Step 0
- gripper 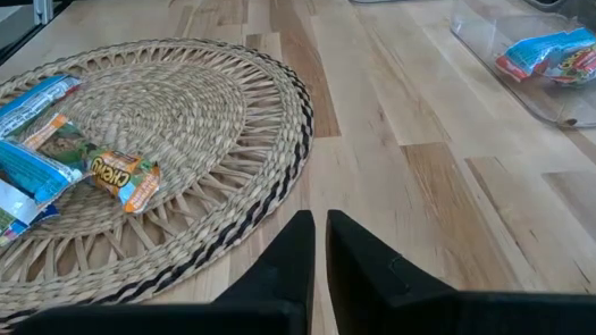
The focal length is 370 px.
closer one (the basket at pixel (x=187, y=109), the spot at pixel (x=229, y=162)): the spot at pixel (x=229, y=162)
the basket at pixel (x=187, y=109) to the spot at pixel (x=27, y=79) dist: 0.23 meters
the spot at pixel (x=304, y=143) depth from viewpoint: 0.31 meters
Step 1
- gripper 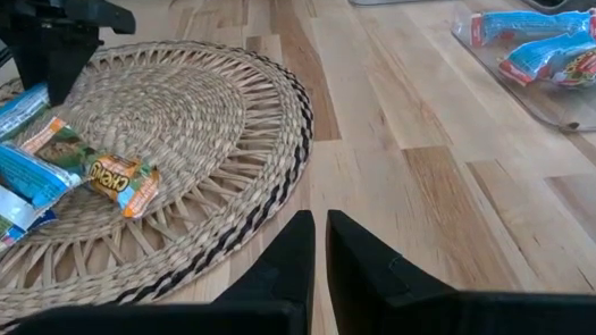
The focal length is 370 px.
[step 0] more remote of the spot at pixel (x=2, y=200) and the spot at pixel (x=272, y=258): the spot at pixel (x=2, y=200)
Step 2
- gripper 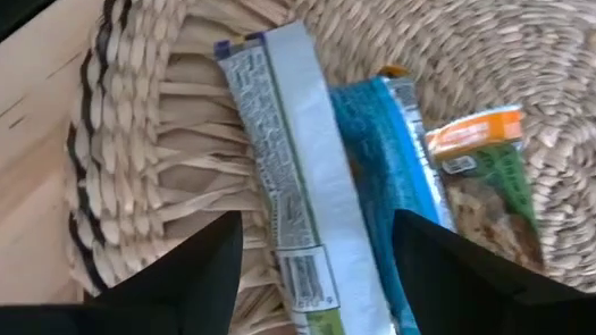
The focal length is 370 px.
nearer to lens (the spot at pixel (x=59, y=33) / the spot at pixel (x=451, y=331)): the spot at pixel (x=451, y=331)
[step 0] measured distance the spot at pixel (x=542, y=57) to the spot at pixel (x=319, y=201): 0.26 meters
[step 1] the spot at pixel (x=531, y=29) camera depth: 0.38 meters
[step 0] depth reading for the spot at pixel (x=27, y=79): 0.42 meters
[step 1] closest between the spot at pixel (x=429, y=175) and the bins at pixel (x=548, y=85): the spot at pixel (x=429, y=175)
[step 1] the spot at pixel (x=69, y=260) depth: 0.23 meters
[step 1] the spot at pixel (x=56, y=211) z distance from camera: 0.26 meters
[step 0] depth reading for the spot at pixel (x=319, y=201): 0.26 meters
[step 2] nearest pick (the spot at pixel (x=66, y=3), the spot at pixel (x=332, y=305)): the spot at pixel (x=332, y=305)
